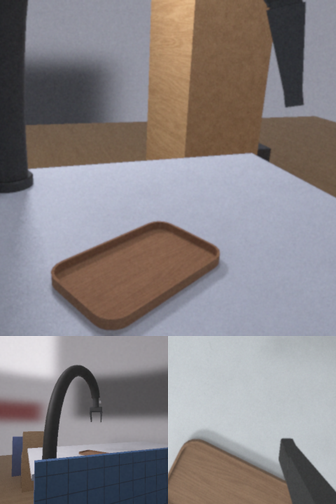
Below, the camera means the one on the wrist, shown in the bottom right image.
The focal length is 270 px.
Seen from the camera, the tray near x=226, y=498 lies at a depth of 43cm.
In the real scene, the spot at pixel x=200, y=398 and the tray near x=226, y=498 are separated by 17cm, point to point.
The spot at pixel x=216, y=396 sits 40cm from the camera.
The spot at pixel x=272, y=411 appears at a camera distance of 41cm.
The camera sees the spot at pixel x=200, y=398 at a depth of 40cm.
